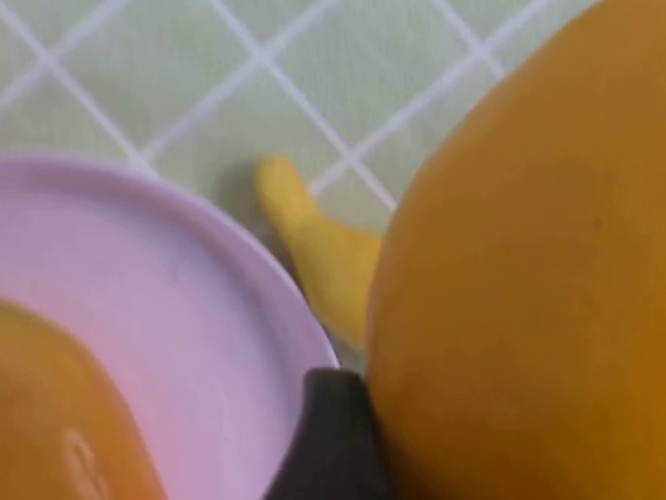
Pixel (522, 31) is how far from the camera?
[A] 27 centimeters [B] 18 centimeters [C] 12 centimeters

A

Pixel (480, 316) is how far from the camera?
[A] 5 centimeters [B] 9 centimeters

B

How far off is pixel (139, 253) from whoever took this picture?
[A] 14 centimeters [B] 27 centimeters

B

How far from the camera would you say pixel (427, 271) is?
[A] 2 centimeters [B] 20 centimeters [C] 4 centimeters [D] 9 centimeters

D

